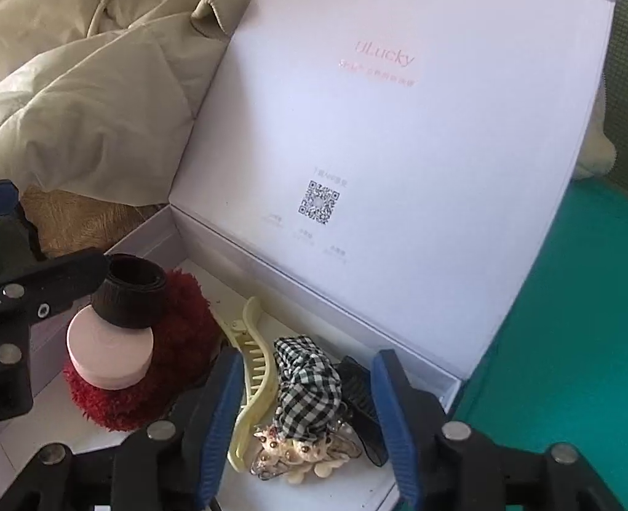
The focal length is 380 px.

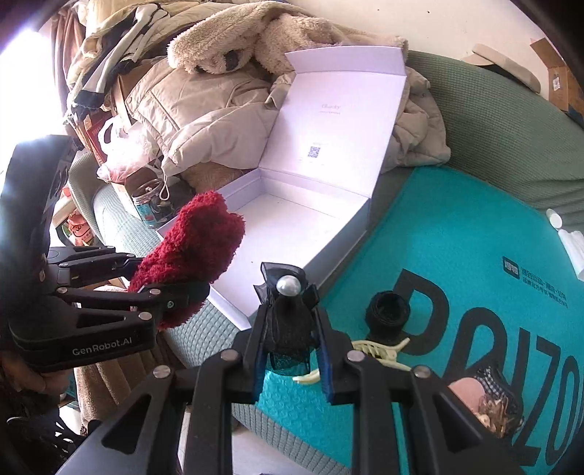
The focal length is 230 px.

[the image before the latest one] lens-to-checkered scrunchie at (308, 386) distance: 162 mm
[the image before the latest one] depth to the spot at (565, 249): 304 mm
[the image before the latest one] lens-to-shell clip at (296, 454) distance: 169 mm
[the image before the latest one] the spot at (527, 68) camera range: 151 mm
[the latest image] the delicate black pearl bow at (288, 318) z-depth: 108 mm
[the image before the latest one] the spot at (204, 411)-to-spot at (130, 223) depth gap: 198 mm
